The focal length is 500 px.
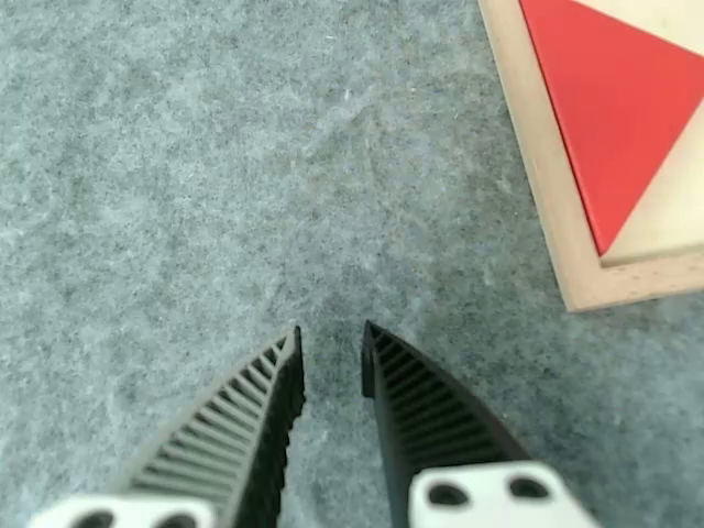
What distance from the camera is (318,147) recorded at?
15.0cm

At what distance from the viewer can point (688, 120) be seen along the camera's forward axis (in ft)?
0.466

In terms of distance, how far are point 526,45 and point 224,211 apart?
0.101 m

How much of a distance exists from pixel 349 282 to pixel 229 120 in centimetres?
6.2

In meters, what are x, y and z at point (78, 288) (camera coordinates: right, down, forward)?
(-0.077, 0.009, 0.149)

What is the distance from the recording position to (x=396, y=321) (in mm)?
141

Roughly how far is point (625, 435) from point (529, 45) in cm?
11.2

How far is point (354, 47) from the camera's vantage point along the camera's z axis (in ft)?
0.504

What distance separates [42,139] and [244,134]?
64mm

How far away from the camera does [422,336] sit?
0.460ft

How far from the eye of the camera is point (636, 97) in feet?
0.471

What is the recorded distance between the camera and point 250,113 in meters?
0.153

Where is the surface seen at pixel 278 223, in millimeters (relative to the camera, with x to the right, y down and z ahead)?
(-18, -10, 148)

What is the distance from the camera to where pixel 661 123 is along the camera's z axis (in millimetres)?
142

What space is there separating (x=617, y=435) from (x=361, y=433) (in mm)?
68

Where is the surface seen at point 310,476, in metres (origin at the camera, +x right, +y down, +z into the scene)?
(-0.008, 0.059, 0.135)

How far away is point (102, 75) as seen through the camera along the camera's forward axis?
0.158 m
